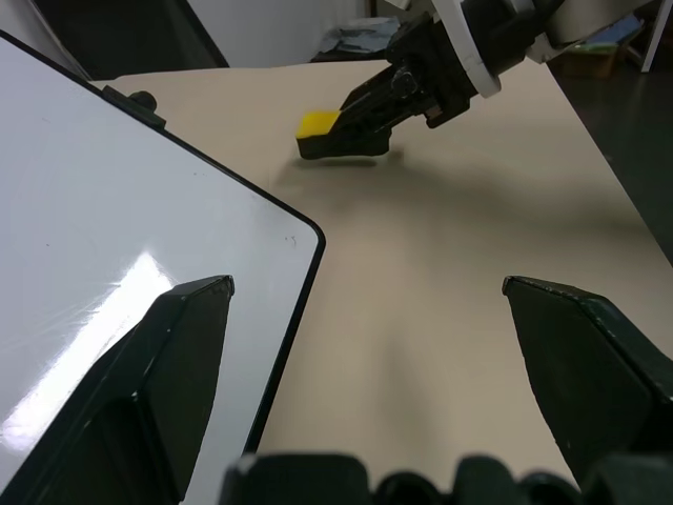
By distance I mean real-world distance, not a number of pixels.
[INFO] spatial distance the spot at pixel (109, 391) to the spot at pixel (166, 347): 0.4 in
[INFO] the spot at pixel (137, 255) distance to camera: 6.7 in
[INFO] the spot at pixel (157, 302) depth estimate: 2.9 in
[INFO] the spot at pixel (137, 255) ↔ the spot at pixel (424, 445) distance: 5.4 in
